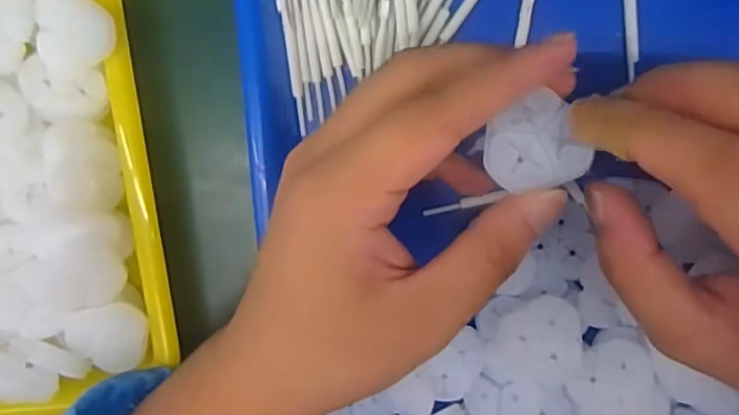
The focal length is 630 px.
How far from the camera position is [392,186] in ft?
0.622

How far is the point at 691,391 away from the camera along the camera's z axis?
11.29 inches

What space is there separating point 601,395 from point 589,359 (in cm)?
1.6

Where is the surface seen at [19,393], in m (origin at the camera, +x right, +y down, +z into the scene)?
(-0.164, 0.087, 0.302)

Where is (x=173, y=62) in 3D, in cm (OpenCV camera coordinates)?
(-9.5, -7.0, 30.7)

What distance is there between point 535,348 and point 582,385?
0.098 feet

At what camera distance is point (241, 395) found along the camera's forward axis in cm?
22.5

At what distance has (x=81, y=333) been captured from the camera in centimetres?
29.2

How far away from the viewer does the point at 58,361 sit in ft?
0.978

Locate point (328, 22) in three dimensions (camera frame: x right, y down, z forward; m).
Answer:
(-0.018, -0.084, 0.286)

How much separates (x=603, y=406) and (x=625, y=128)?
146 millimetres

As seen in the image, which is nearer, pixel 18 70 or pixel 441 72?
pixel 441 72

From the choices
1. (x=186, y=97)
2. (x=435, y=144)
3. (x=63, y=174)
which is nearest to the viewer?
(x=435, y=144)

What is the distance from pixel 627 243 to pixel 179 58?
0.727 ft

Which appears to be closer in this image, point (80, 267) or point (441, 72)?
point (441, 72)

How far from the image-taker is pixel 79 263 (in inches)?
11.10

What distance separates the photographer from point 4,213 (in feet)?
0.958

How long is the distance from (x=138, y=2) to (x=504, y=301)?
215 millimetres

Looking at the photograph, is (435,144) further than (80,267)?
No

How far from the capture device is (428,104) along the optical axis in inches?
7.46

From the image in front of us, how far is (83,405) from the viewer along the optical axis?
0.259 m

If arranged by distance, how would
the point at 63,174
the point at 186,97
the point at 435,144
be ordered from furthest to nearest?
1. the point at 186,97
2. the point at 63,174
3. the point at 435,144

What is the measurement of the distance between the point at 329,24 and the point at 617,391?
0.207 meters
